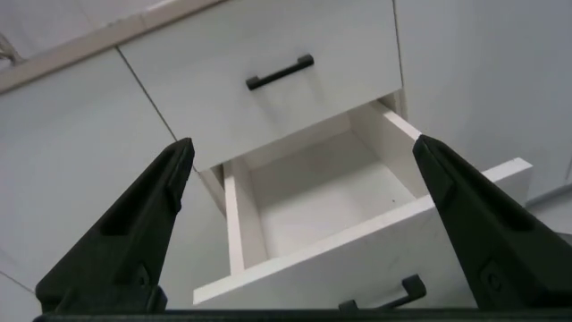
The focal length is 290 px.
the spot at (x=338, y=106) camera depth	489 mm
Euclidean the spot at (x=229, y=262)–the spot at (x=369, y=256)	369 mm
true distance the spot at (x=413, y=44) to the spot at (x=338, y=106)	151 mm
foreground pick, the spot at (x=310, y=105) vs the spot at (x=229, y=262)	The spot at (x=310, y=105)
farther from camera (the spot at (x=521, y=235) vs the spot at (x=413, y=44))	The spot at (x=413, y=44)
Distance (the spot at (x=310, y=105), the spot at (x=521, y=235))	417 mm
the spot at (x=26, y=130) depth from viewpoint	406 mm
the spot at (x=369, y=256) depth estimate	320 mm
